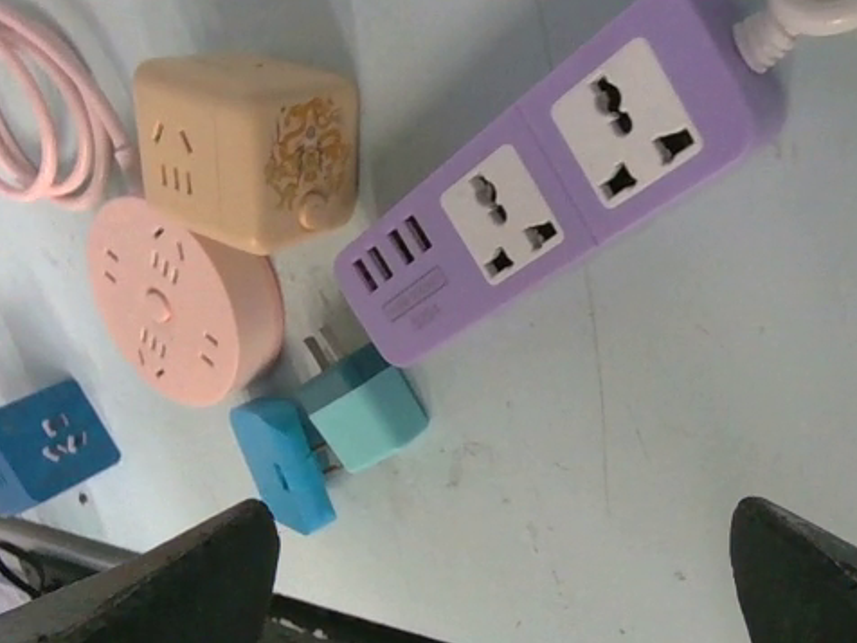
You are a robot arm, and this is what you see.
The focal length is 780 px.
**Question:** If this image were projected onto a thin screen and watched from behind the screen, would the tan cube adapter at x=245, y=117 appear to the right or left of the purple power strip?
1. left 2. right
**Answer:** 2. right

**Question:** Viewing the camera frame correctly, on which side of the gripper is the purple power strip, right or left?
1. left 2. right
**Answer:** 2. right

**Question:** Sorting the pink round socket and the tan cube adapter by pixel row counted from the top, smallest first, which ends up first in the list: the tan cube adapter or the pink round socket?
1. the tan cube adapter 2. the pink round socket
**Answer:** 1. the tan cube adapter

